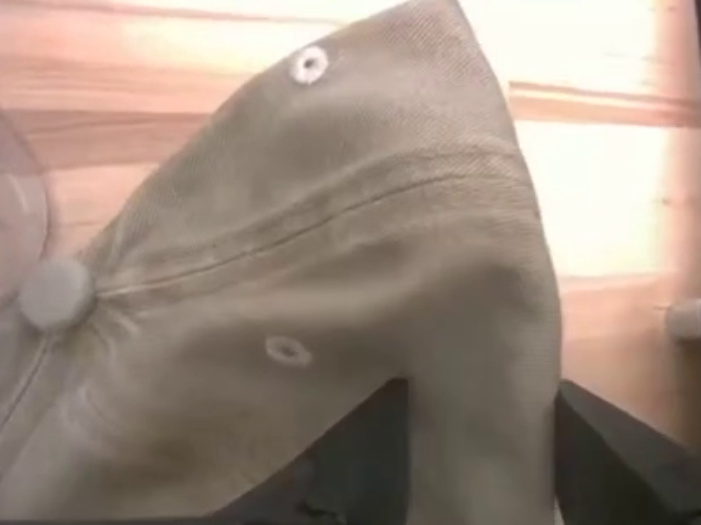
**Question:** how wide would u say the top button is
Report lengths in centimeters.
**Answer:** 1.6 centimetres

**Question:** So how far away from us is the top button in this picture?
a) 6.1 centimetres b) 12.0 centimetres
**Answer:** b

